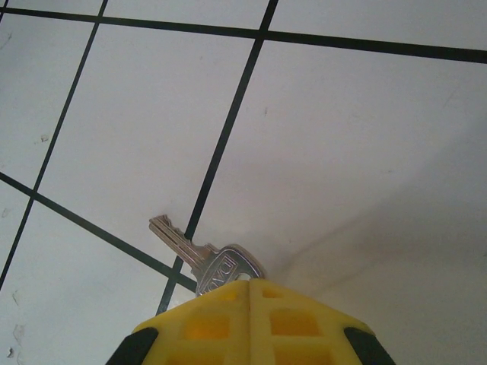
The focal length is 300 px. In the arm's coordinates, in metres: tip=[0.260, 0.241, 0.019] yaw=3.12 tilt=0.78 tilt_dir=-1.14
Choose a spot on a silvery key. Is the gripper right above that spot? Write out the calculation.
Silvery key: at (199, 255)
Spot straight below the gripper: (260, 293)
Error right in the picture ≈ -0.023 m
Error up in the picture ≈ 0.014 m
Picture right, in the arm's axes = (cos(yaw), sin(yaw)) = (cos(3.12), sin(3.12)) = (-1.000, 0.022)
Picture up, in the arm's axes = (-sin(yaw), cos(yaw)) = (-0.022, -1.000)
Move = error right × picture right + error up × picture up = -0.023 × (-1.000, 0.022) + 0.014 × (-0.022, -1.000) = (0.023, -0.015) m
Target = tip + move = (0.260, 0.241) + (0.023, -0.015) = (0.283, 0.226) m
Distance to move = √(0.023² + (-0.015)²) = 0.027 m
Lined up (within 0.02 m)? 0.027 ≥ 0.02, so no
